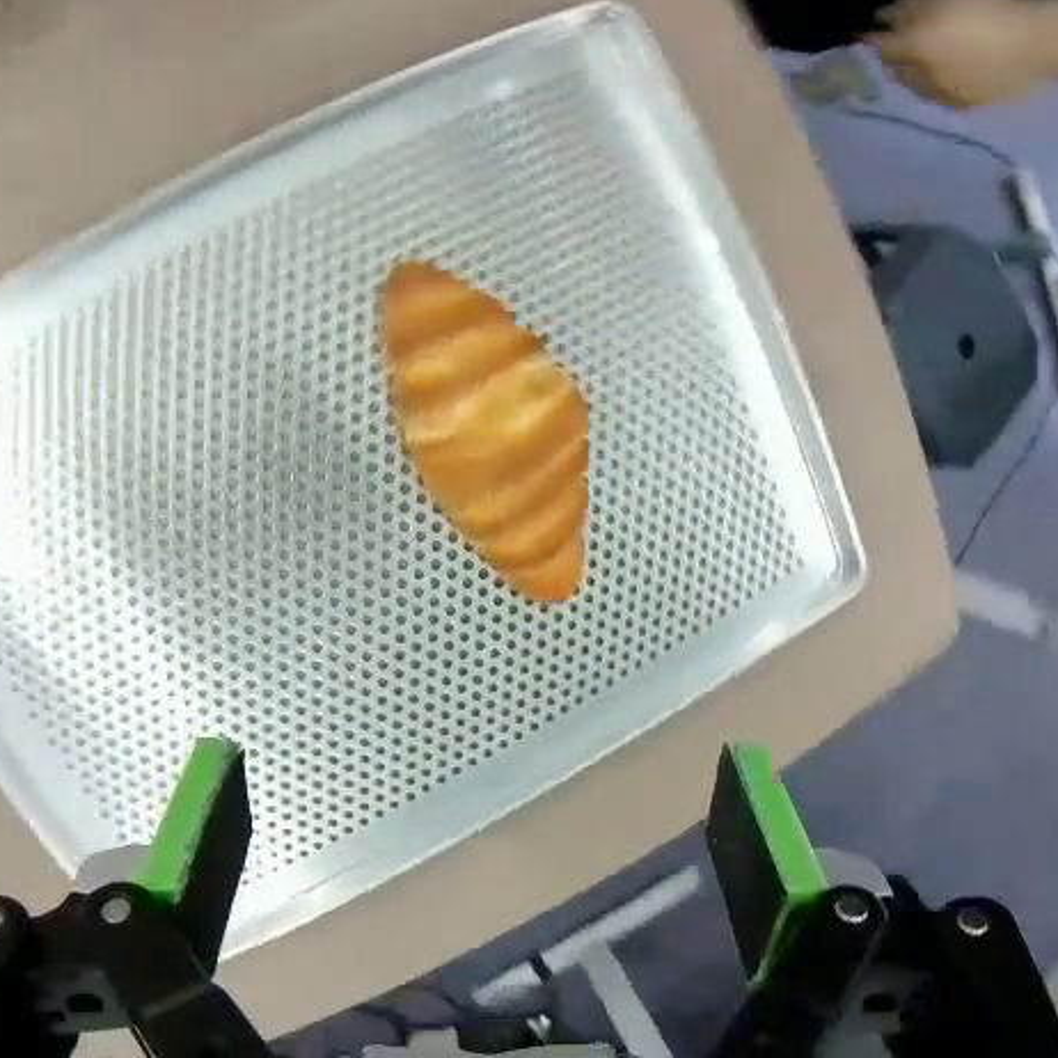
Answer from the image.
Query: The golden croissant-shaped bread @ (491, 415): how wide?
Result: 6.7 cm
